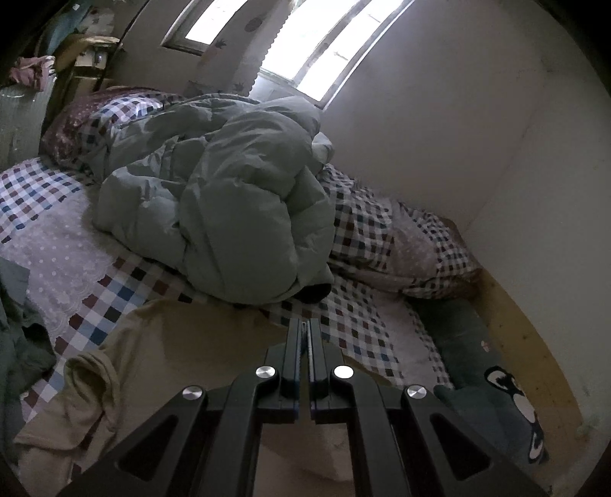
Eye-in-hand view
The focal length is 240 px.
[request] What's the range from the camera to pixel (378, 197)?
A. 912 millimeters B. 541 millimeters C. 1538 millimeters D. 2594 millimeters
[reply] A
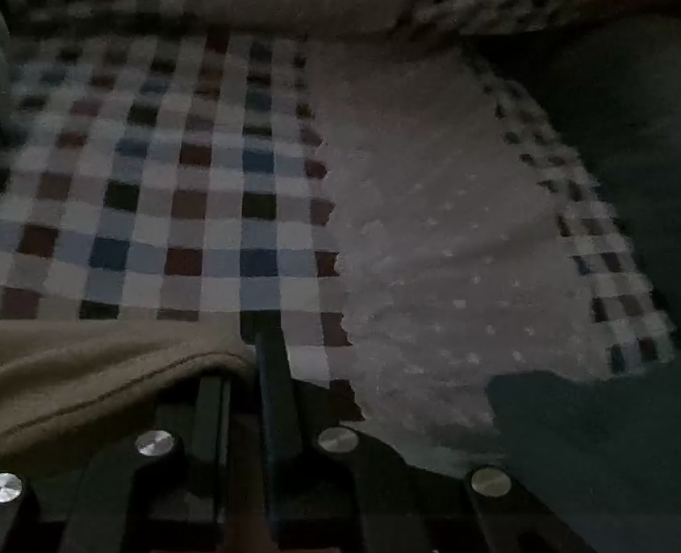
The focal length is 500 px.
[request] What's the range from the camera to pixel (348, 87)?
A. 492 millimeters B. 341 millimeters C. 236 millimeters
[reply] A
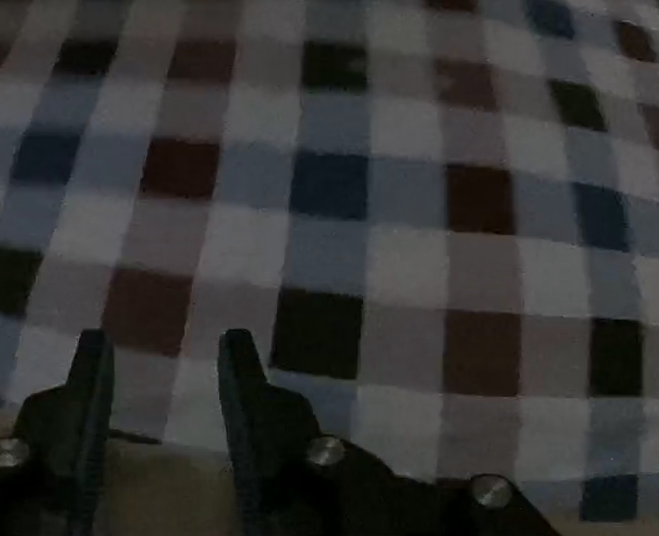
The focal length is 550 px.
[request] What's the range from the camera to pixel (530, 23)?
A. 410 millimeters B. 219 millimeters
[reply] B
